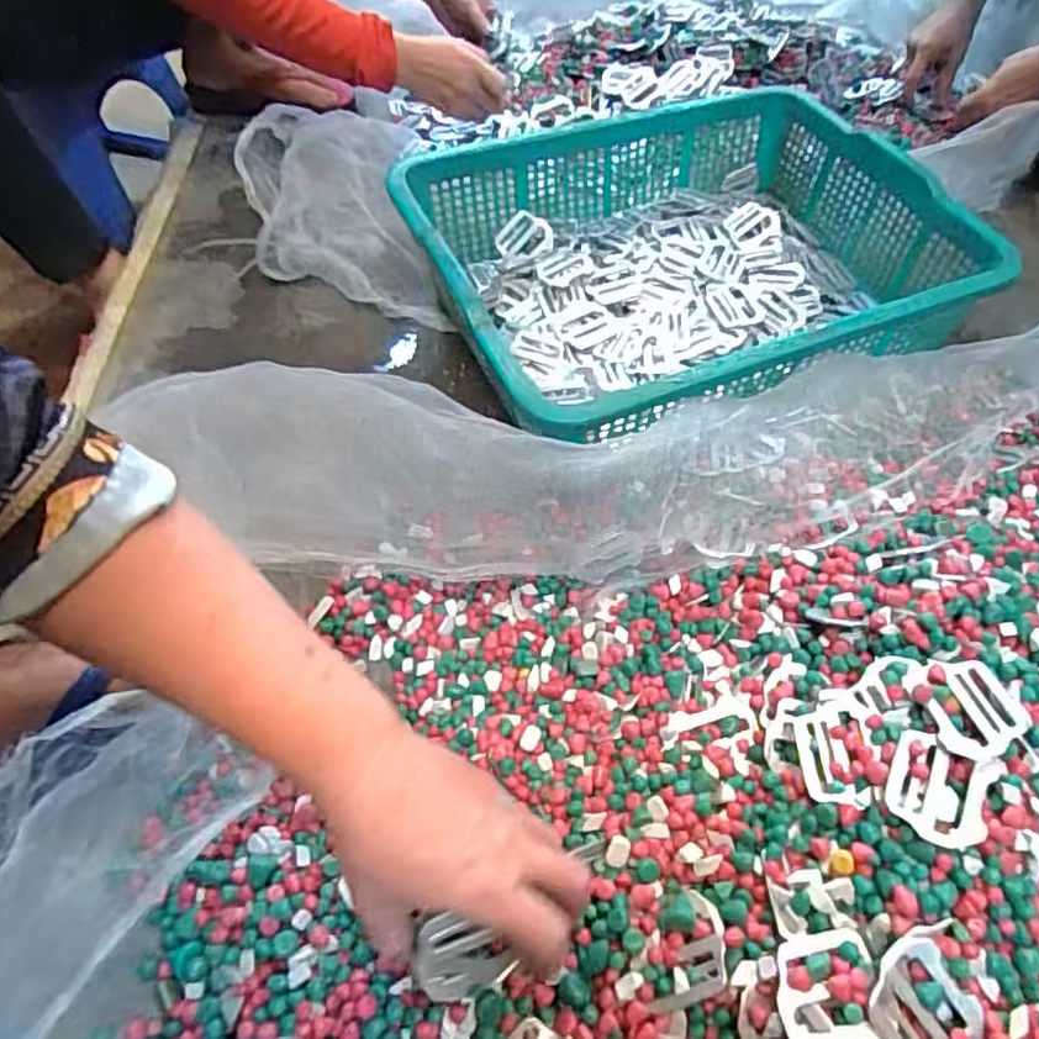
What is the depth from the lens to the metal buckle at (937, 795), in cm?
38.4
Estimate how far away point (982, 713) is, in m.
0.394
